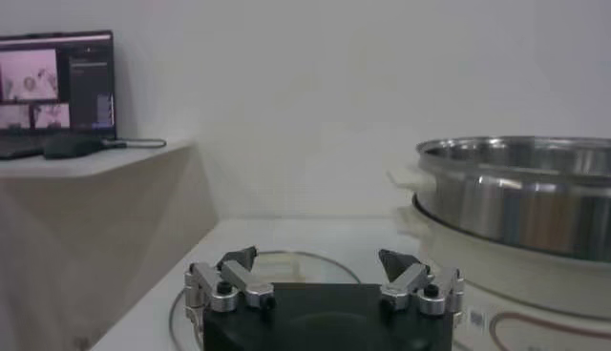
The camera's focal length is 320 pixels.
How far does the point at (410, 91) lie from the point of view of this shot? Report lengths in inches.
I'd say 27.0 in.

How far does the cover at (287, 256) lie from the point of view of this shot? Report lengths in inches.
I'd say 22.2 in.

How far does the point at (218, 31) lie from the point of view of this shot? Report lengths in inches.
I'd say 27.9 in.

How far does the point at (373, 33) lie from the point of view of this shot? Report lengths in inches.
I'd say 26.4 in.

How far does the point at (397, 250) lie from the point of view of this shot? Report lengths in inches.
I'd say 23.1 in.

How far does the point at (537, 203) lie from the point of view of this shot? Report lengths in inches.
I'd say 10.6 in.

